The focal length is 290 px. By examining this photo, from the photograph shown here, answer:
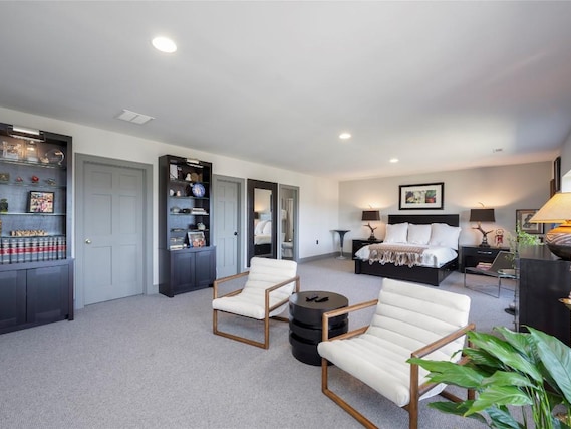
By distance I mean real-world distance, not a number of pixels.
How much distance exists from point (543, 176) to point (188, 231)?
755 cm

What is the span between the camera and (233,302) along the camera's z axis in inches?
120

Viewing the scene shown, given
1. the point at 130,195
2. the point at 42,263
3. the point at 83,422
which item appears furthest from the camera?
the point at 130,195

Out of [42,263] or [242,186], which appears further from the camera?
[242,186]

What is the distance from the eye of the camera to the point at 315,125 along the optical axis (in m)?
3.93

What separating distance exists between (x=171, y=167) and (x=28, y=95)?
81.6 inches

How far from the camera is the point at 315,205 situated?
28.1 ft

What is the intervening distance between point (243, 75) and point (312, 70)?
622mm

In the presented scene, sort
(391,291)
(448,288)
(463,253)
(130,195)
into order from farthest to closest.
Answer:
(463,253) → (448,288) → (130,195) → (391,291)

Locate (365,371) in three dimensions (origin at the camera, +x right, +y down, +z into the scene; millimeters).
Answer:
(486, 955, 1767)

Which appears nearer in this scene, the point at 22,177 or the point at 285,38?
the point at 285,38

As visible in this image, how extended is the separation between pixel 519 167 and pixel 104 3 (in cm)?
813

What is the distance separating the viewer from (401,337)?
2171 millimetres

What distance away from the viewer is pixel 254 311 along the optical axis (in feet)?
9.41

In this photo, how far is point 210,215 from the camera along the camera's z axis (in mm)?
5203

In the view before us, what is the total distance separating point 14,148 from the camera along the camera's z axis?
3292mm

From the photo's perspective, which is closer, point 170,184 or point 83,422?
point 83,422

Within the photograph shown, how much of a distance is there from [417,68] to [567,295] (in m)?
2.10

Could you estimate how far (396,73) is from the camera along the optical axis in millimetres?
2553

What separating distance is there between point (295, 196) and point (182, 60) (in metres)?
5.75

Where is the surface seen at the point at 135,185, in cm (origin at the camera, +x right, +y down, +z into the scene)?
(-245, -48, 456)

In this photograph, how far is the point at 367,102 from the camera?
3.18m

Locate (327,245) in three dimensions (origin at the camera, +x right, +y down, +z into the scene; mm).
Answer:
(1321, 988, 9148)
